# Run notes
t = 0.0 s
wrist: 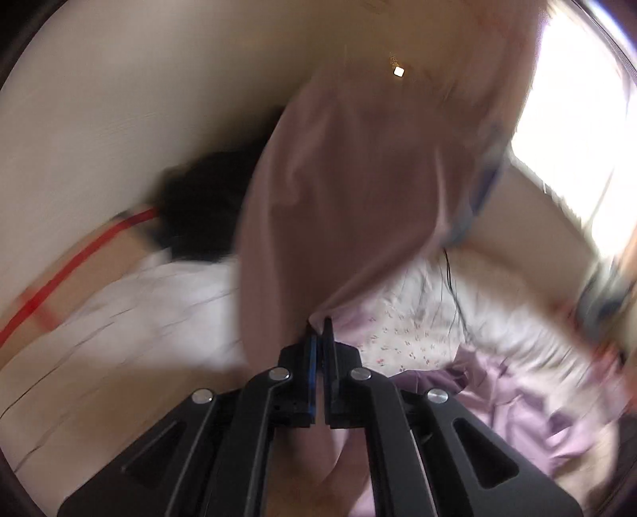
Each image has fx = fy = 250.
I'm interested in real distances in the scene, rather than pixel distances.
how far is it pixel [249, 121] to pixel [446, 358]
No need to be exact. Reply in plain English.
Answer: Measured point to point, pixel [249, 121] and pixel [446, 358] are 70 cm apart.
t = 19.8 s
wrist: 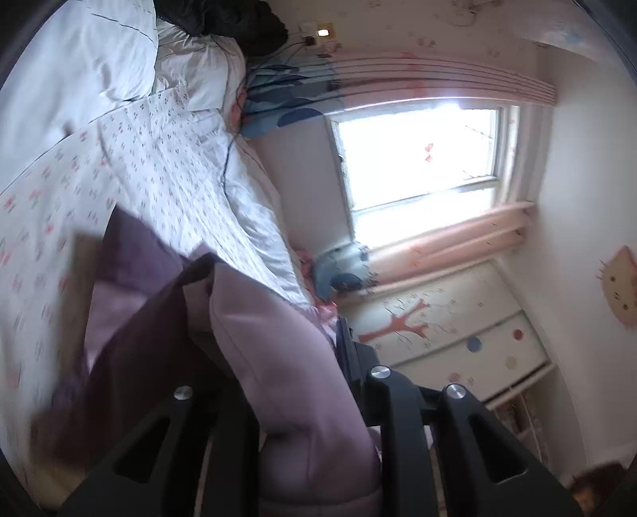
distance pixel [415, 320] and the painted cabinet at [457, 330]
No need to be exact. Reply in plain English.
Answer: The Euclidean distance from pixel [415, 320] to the painted cabinet at [457, 330] measures 41 cm.
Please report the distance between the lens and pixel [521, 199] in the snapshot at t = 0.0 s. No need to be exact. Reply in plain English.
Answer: The range from the camera to pixel [521, 199] in the snapshot at t = 0.0 s is 65 cm.
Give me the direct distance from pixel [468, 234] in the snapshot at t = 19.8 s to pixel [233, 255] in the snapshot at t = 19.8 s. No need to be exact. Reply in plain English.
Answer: A straight line from pixel [468, 234] in the snapshot at t = 19.8 s to pixel [233, 255] in the snapshot at t = 19.8 s would be 177 cm long.
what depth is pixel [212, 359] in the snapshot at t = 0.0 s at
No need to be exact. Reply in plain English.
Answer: In camera coordinates, pixel [212, 359] in the snapshot at t = 0.0 s has a depth of 21 cm.
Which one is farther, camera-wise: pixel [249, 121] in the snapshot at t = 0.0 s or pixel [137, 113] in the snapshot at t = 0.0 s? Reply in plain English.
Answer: Comparing pixel [137, 113] in the snapshot at t = 0.0 s and pixel [249, 121] in the snapshot at t = 0.0 s, the more distant object is pixel [249, 121] in the snapshot at t = 0.0 s.
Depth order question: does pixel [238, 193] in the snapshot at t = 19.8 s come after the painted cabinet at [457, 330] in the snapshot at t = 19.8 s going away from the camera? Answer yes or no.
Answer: no
